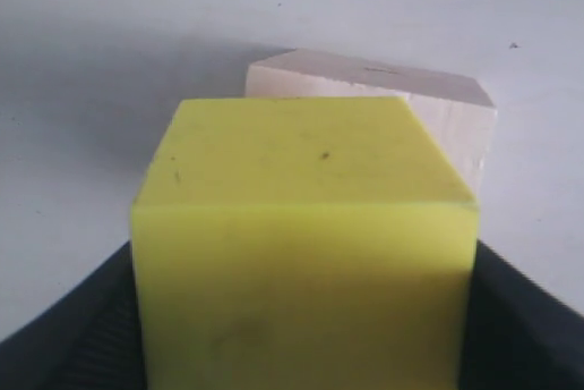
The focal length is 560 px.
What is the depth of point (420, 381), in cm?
9.8
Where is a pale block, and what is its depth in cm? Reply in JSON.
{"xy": [449, 103], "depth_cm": 17.2}
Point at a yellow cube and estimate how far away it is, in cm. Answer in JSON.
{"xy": [303, 228], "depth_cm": 8.9}
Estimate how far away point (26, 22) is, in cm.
29.1
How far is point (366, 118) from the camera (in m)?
0.128
